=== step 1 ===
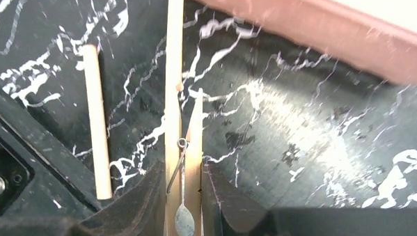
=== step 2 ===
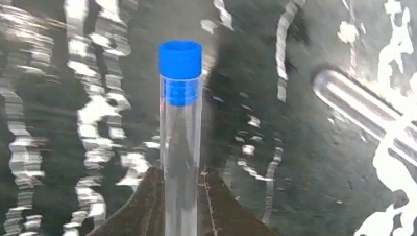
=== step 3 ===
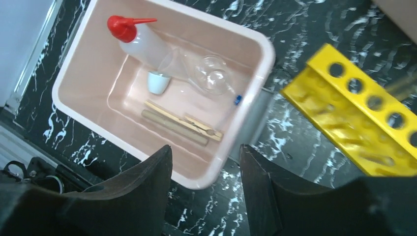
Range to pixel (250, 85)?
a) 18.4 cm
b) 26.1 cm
b
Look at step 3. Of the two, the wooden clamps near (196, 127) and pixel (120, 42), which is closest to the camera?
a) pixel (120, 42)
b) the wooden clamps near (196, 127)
a
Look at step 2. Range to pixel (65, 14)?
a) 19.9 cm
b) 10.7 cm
a
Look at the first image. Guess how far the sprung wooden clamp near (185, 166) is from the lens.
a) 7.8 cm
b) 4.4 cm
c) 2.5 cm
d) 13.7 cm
d
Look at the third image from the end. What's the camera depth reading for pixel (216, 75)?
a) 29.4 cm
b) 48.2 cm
a
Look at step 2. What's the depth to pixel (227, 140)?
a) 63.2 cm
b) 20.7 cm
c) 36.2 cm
b
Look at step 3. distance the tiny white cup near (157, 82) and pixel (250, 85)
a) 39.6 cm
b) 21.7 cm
b
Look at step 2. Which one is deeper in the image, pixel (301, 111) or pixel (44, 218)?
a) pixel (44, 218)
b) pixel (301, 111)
a
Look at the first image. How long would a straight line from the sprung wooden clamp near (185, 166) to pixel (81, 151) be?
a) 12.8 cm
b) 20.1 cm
b
